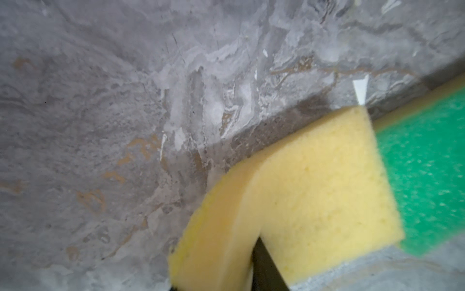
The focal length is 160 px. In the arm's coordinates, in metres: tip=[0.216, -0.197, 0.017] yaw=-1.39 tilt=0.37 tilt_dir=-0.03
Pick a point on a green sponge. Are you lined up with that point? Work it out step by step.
Green sponge: pixel (420, 132)
Spot straight below the gripper: (227, 234)
Gap right in the image ≈ 0.097 m
Gap up in the image ≈ 0.058 m
Image right, in the arm's axes = (cos(yaw), sin(yaw)) = (cos(-1.39), sin(-1.39)) = (0.180, -0.984)
Image up, in the arm's axes = (-sin(yaw), cos(yaw)) = (0.984, 0.180)
Move = gap right × image right + gap up × image up = 0.097 × (0.180, -0.984) + 0.058 × (0.984, 0.180) = (0.075, -0.085) m
New position = tip + move = (0.216, -0.197) + (0.075, -0.085) = (0.291, -0.282) m
Length of the move = √(0.075² + (-0.085)²) = 0.113 m
Lined up (within 0.02 m)? 0.113 ≥ 0.02, so no
